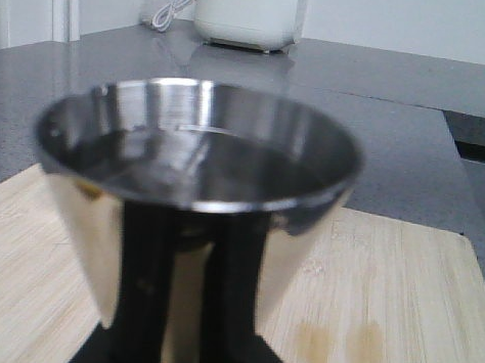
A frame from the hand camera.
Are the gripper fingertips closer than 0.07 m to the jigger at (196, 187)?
Yes

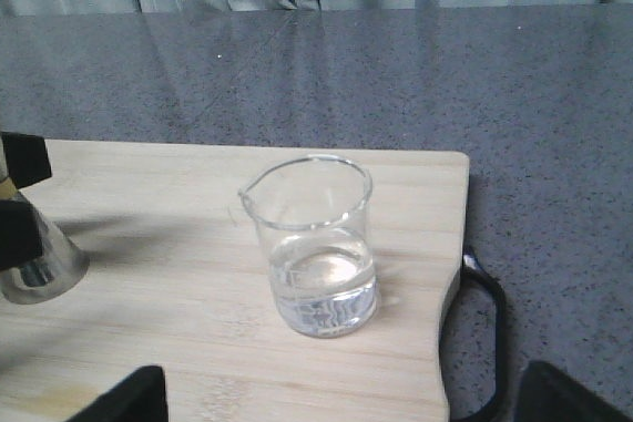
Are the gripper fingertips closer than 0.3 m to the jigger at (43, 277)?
Yes

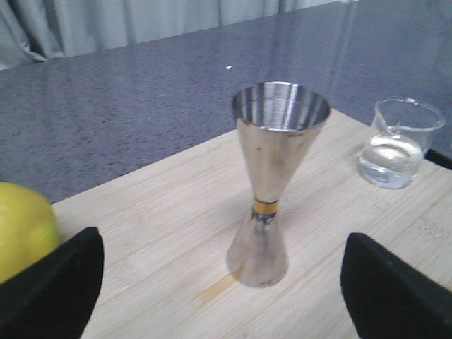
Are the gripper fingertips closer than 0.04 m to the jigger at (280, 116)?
No

